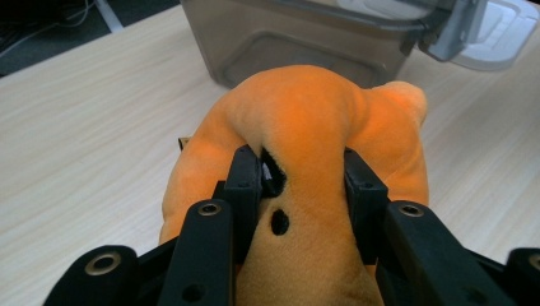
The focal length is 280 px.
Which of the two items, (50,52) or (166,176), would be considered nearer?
(166,176)

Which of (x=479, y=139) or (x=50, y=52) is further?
(x=50, y=52)

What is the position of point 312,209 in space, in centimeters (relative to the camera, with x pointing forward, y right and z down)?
(7.3, 1.1, 1.5)

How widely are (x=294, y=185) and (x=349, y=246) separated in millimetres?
21

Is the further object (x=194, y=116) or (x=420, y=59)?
(x=420, y=59)

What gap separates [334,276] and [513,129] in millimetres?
315

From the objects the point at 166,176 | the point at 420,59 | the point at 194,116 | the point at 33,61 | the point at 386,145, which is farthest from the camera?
the point at 33,61

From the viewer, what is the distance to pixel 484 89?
0.308 meters

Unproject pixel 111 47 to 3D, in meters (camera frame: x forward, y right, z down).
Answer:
(0.383, -0.222, -0.147)

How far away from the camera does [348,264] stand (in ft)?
0.230

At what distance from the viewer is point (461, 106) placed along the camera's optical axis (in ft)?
0.971

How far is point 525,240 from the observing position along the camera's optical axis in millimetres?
217

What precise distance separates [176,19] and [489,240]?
46.1cm

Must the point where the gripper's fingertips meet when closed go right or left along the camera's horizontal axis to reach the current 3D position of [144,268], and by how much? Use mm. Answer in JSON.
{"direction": "left", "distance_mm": 39}

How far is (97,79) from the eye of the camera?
0.346 metres

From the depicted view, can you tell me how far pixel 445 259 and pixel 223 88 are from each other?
0.995 feet

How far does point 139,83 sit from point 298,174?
32.6 cm

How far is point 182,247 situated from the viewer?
58mm

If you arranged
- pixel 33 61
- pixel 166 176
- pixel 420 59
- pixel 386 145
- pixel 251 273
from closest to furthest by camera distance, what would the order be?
pixel 251 273, pixel 386 145, pixel 166 176, pixel 420 59, pixel 33 61

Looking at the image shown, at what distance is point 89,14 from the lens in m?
1.646

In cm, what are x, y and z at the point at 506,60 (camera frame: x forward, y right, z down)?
(32.3, 27.8, -10.9)

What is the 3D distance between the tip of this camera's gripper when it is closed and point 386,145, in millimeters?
37

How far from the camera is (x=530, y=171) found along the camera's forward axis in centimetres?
25.0

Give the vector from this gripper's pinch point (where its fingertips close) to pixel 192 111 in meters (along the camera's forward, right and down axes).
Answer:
(0.194, -0.095, -0.054)

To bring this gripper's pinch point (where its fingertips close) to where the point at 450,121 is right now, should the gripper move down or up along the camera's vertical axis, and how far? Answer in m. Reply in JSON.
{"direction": "up", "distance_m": 0.040}

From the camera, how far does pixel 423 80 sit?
1.050ft

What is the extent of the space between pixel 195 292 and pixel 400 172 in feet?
0.258
